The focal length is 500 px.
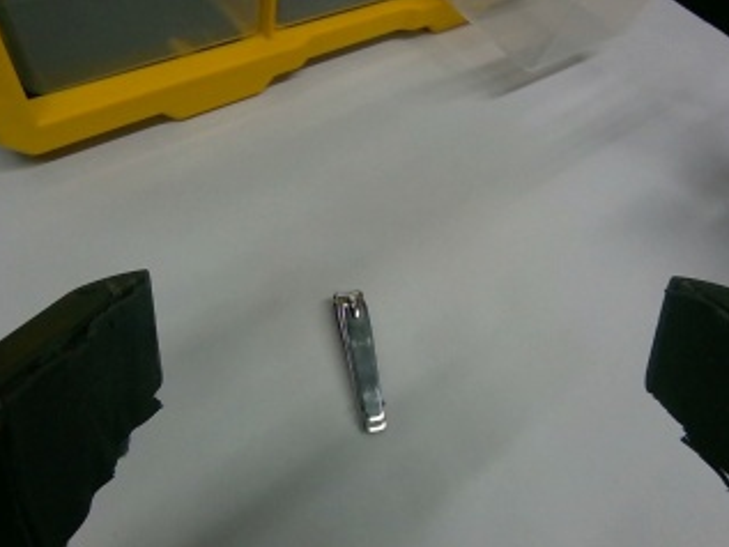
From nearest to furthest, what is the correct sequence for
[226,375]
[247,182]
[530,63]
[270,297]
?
[226,375]
[270,297]
[247,182]
[530,63]

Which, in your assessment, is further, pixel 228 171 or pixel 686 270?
pixel 686 270

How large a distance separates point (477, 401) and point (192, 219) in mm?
146

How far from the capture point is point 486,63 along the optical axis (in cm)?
33.8

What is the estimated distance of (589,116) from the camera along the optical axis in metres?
0.33

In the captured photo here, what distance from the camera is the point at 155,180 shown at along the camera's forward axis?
0.23 metres

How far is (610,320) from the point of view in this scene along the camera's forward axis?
242 mm

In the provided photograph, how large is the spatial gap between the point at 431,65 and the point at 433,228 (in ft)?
0.44

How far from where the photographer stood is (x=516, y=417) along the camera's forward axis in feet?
0.67

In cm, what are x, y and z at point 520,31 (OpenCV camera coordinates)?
(9.1, -14.2, 29.2)

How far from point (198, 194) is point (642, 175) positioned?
0.26 meters

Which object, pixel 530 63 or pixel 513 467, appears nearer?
pixel 513 467

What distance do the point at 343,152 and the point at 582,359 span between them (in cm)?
15.5

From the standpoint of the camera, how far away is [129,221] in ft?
0.70

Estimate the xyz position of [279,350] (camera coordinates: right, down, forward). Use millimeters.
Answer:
(-34, 31, 198)

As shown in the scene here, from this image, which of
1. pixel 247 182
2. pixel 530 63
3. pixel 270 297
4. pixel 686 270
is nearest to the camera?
pixel 270 297

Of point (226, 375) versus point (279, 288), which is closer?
point (226, 375)

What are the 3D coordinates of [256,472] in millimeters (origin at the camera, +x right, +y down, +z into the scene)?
(-38, 69, 172)

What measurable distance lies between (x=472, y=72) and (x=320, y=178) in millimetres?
147

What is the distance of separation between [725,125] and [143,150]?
38.6 centimetres

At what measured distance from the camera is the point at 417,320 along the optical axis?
0.718 ft

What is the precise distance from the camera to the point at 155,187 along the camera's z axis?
22.6 centimetres

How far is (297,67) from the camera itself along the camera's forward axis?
27.9cm
